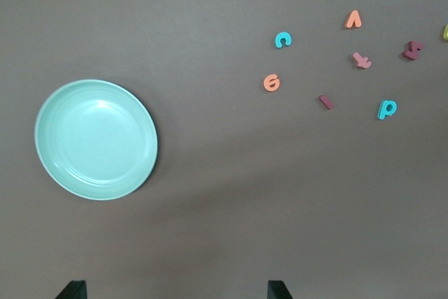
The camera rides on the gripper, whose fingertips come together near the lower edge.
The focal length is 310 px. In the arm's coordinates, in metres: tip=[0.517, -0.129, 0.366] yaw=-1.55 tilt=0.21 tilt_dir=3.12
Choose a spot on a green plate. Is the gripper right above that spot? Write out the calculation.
Green plate: at (96, 138)
Going straight down, the gripper lands at: (192, 142)
Gap right in the image ≈ -0.160 m
Gap up in the image ≈ 0.012 m
Image right, in the arm's axes = (cos(yaw), sin(yaw)) = (cos(-1.55), sin(-1.55)) = (0.021, -1.000)
Image up, in the arm's axes = (-sin(yaw), cos(yaw)) = (1.000, 0.021)
Move = gap right × image right + gap up × image up = -0.160 × (0.021, -1.000) + 0.012 × (1.000, 0.021) = (0.009, 0.160) m
Goal = tip + move = (0.517, -0.129) + (0.009, 0.160) = (0.526, 0.031) m
Distance to move = √(0.009² + 0.160²) = 0.160 m
Lined up (within 0.02 m)? 0.160 ≥ 0.02, so no
